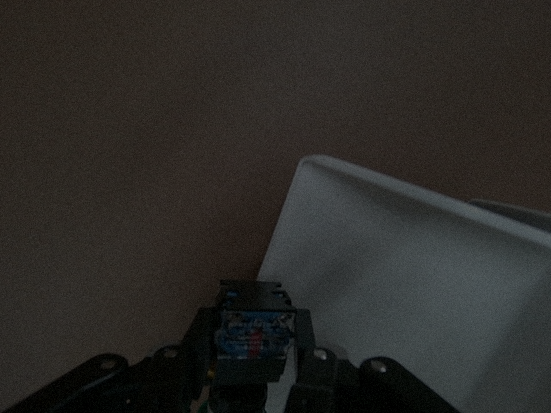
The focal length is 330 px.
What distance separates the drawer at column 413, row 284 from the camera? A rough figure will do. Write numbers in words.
one hundred ninety-six millimetres
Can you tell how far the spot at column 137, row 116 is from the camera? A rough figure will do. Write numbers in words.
two hundred sixty-one millimetres
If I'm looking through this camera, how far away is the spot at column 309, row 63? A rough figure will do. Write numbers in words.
two hundred fifty-one millimetres
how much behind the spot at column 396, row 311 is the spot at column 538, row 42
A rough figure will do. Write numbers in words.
forty-three millimetres
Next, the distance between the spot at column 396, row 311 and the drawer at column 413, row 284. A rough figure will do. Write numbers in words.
twenty millimetres
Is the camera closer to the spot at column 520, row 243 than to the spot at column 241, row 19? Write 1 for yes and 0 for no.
1
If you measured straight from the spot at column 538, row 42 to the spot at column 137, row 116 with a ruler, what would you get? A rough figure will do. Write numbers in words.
three hundred six millimetres
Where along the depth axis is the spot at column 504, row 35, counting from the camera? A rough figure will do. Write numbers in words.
two hundred forty-three millimetres
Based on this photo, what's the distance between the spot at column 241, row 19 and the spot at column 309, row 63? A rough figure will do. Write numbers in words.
sixty-one millimetres
